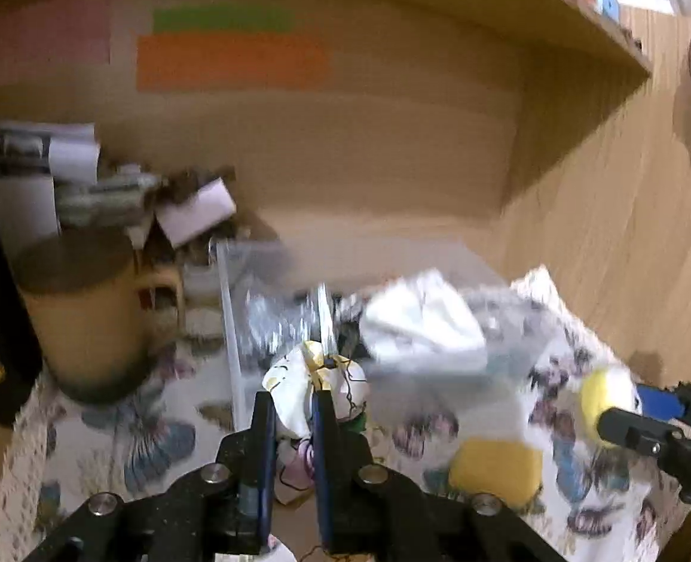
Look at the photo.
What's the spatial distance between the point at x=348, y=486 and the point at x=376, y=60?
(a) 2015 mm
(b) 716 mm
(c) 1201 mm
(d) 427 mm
d

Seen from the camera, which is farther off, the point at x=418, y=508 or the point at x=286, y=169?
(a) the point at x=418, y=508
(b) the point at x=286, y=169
b

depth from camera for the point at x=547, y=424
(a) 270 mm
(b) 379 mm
a

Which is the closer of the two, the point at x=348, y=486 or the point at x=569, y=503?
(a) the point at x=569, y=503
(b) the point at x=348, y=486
b

